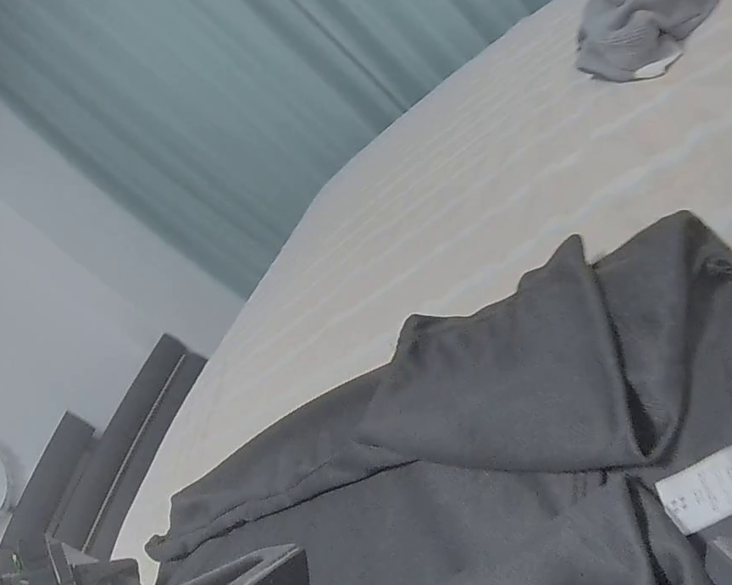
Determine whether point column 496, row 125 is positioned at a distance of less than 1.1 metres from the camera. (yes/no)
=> yes
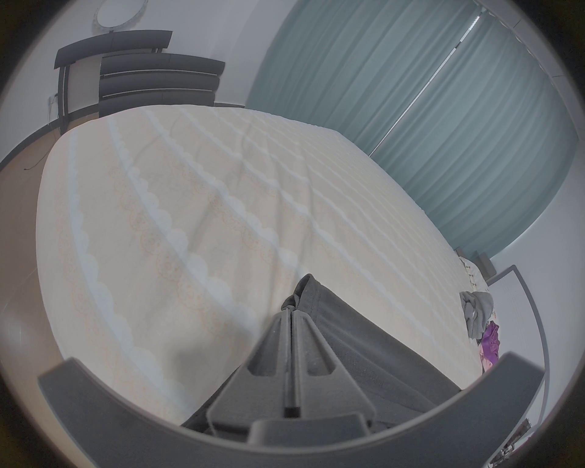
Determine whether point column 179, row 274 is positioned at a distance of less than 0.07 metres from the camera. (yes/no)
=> no
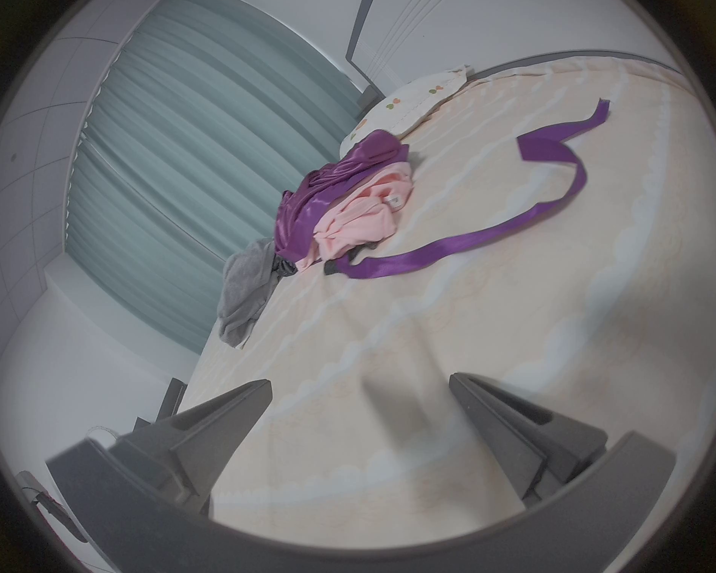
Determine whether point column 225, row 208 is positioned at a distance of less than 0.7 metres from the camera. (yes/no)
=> no
